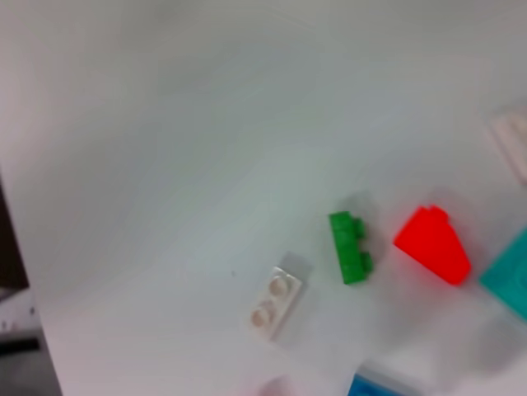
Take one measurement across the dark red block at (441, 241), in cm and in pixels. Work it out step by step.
Actual size ≈ 2.0 cm
Endpoints: (425, 265), (451, 228)
Size in pixels = √((451 - 425)² + (265 - 228)²) = 45 px
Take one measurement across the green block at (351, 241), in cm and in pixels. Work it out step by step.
Actual size ≈ 3.1 cm
Endpoints: (344, 212), (360, 280)
Size in pixels = √((360 - 344)² + (280 - 212)²) = 70 px
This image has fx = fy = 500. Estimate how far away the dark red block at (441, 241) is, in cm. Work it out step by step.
Depth = focal length · actual size / size in pixels = 500 · 2.0 / 45 = 22.2 cm
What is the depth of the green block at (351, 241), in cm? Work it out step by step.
Depth = focal length · actual size / size in pixels = 500 · 3.1 / 70 = 22.1 cm
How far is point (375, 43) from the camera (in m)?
0.25
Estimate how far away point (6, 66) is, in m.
0.30
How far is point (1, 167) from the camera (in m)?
0.29
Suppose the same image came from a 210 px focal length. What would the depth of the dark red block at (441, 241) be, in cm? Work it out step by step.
Depth = focal length · actual size / size in pixels = 210 · 2.0 / 45 = 9.3 cm
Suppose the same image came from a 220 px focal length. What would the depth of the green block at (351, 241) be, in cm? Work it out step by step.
Depth = focal length · actual size / size in pixels = 220 · 3.1 / 70 = 9.7 cm
